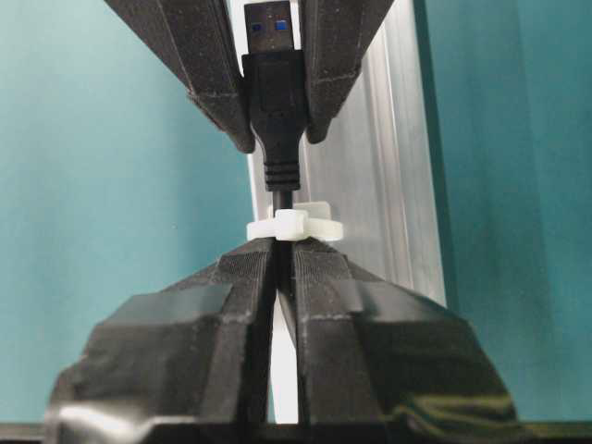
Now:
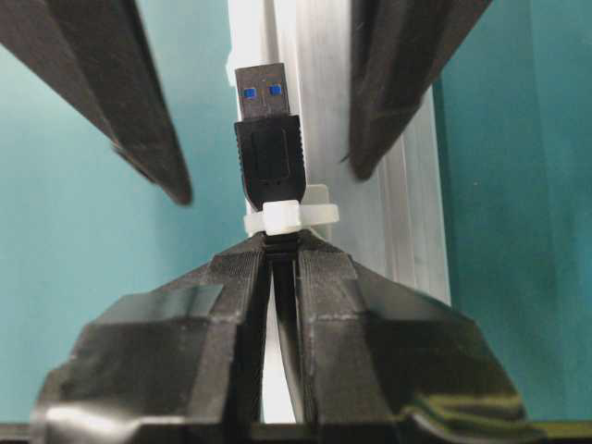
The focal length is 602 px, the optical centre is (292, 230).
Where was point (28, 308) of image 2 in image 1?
[37, 101]
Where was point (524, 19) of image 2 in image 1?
out of view
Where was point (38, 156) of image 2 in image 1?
out of view
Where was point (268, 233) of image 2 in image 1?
moved
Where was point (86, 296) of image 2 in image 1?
[90, 88]
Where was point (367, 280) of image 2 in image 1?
on the gripper
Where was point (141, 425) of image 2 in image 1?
on the gripper
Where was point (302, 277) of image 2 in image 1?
on the gripper
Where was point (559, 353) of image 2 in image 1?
[529, 127]
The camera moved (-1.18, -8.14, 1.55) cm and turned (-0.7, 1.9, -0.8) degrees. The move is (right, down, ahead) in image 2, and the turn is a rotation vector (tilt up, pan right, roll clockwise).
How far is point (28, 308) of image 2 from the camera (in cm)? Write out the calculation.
Same point in image 1: (37, 101)
Lens distortion: small
Without the rotation = (37, 101) rotated by (0.7, -1.9, 0.8) degrees = (14, 88)
Shift in y = 88 - 308 = -220 px
Pixels from centre = 88 - 230 = -142 px
Depth = (focal length × move down - pixels from centre × move ahead) / shift = (602 × (-8.14) - (-142) × 1.55) / (-220) = (-4900.28 - (-220.1)) / (-220) = -4680.18 / (-220) = 21.3 cm
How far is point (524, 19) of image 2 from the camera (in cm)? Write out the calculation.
Same point in image 1: out of view, so can't triangulate
Depth ≈ 20.4 cm
